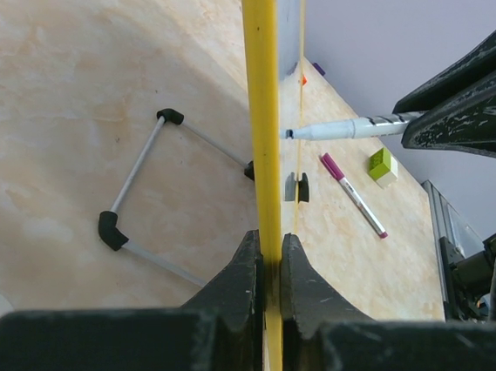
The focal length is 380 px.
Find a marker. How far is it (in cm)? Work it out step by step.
Pixel: (326, 159)
Opposite edges: (323, 156), (385, 237)
Span in the image = sqrt((385 - 323)^2 + (237 - 156)^2) = 102 px
Real span: about 14.1 cm
Depth = focal length * real span / span in the image = 380 * 14.1 / 102 = 52.5 cm
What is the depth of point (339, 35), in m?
0.77
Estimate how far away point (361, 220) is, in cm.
50.9
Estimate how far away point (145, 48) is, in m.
0.38
